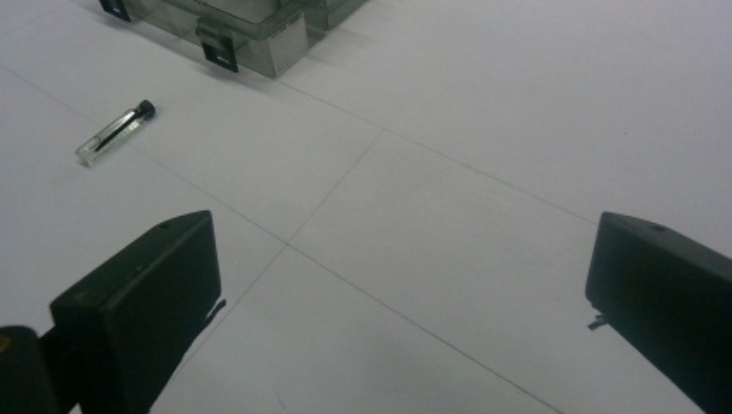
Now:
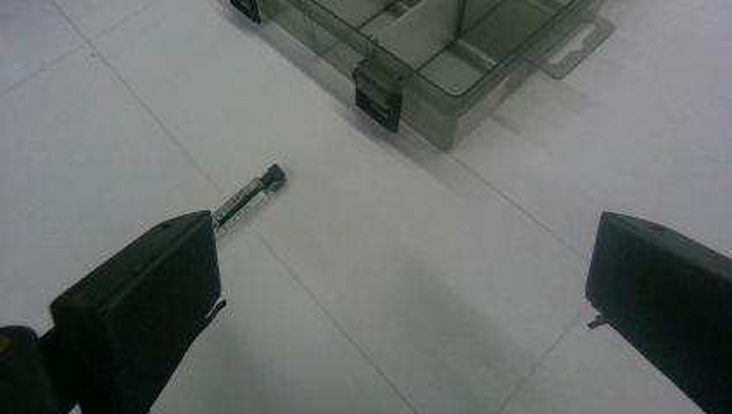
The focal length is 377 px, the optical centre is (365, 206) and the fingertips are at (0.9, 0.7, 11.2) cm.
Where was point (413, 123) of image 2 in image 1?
[250, 65]
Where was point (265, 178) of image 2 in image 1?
[138, 109]
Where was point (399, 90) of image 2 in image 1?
[228, 34]
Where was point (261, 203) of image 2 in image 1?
[136, 129]
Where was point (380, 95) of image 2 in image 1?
[214, 39]
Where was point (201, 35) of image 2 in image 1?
[81, 35]
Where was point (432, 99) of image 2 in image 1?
[246, 32]
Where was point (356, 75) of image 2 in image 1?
[198, 32]
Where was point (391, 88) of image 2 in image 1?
[220, 32]
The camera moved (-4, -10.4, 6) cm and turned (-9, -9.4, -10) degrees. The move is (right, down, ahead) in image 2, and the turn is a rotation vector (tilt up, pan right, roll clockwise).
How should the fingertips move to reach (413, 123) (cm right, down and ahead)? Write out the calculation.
In image 1: (250, 65)
Lens distortion: small
With the camera's turn undone = (250, 65) rotated by (9, 9.4, 10) degrees = (341, -15)
Parallax in y = -15 - 123 = -138 px
Pixels from centre = -15 - 206 = -221 px
Depth = (focal length * move down - pixels from centre * move ahead) / parallax = (377 * (-10.4) - (-221) * 6) / (-138) = (-3920.8 - (-1326)) / (-138) = -2594.8 / (-138) = 18.8 cm
Right of the camera = (x - centre x) * depth / focal length = (413 - 365) * 18.8 / 377 = 2.4 cm
Down from the camera = (y - centre y) * depth / focal length = (123 - 206) * 18.8 / 377 = -4.1 cm
Offset = (right, down, depth) - fingertips = (2.4, -4.1, 18.8) - (0.9, 0.7, 11.2) = (1.5, -4.8, 7.6) cm
Between the fingers? no
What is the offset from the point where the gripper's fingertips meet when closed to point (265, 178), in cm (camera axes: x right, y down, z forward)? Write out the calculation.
In image 1: (138, 109)
Lens distortion: small
With the camera's turn undone = (138, 109) rotated by (9, 9.4, 10) degrees = (229, 20)
Parallax in y = 20 - 178 = -158 px
Pixels from centre = 20 - 206 = -186 px
Depth = (focal length * move down - pixels from centre * move ahead) / parallax = (377 * (-10.4) - (-186) * 6) / (-158) = (-3920.8 - (-1116)) / (-158) = -2804.8 / (-158) = 17.8 cm
Right of the camera = (x - centre x) * depth / focal length = (265 - 365) * 17.8 / 377 = -4.7 cm
Down from the camera = (y - centre y) * depth / focal length = (178 - 206) * 17.8 / 377 = -1.3 cm
Offset = (right, down, depth) - fingertips = (-4.7, -1.3, 17.8) - (0.9, 0.7, 11.2) = (-5.6, -2.0, 6.6) cm
Between the fingers? no
